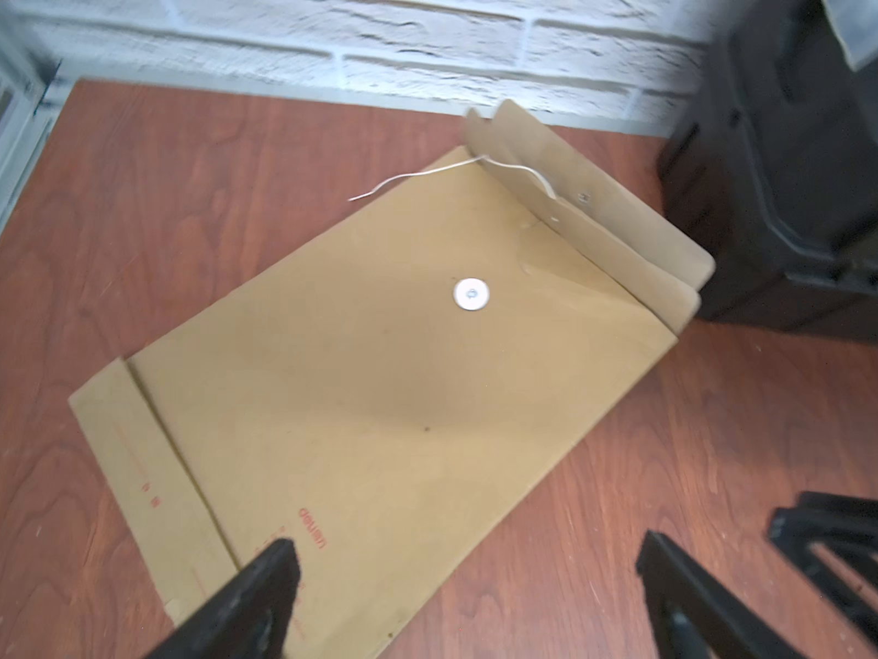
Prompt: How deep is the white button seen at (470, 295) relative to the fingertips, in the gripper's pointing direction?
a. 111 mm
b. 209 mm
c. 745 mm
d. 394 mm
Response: b.

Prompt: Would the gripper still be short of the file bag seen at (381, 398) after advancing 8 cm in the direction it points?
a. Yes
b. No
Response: a.

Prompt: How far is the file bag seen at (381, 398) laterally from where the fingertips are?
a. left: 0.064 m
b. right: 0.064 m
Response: a.

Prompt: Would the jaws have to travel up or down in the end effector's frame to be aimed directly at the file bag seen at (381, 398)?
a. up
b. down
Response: b.

